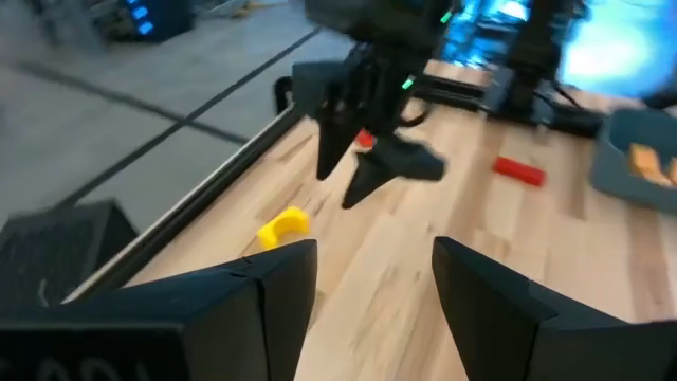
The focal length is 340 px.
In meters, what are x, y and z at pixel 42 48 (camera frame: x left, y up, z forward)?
(2.680, 1.304, 3.042)

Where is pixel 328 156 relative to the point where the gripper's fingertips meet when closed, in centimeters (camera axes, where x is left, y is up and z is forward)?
(2.6, 6.2, 28.3)

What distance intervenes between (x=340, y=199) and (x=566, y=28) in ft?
1.520

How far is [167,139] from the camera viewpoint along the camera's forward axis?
208.4 cm

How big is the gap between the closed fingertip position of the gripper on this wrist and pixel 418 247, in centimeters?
35.7

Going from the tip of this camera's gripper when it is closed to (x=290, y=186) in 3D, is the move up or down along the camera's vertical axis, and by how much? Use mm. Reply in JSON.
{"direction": "up", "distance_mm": 30}

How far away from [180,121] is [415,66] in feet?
7.413

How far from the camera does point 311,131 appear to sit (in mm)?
636

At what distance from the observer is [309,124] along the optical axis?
0.653 metres

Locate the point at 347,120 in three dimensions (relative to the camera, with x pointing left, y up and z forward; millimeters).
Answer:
(-5, 66, 308)

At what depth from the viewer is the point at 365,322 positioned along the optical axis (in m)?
0.380

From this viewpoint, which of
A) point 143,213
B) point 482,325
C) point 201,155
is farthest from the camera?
point 201,155

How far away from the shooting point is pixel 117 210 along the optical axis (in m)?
0.904

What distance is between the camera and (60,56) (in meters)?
2.923

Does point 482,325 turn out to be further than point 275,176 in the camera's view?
No

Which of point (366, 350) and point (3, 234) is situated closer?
point (366, 350)

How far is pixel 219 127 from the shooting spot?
7.116 feet

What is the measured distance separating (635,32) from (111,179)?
424.2 centimetres

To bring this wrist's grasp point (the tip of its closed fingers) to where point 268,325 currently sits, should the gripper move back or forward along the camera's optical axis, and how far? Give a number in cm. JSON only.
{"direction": "back", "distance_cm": 4.7}

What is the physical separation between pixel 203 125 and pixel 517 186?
2.068m

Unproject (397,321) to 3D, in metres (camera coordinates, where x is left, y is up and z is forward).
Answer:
(-0.061, -0.142, 0.381)

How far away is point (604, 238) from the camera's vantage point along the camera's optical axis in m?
0.459

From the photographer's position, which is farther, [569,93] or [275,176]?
[569,93]

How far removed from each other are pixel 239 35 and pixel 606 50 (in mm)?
3196

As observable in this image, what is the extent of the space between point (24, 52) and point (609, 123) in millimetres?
4170

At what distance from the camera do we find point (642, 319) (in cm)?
38.0

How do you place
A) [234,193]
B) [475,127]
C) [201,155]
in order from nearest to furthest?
[234,193] → [475,127] → [201,155]
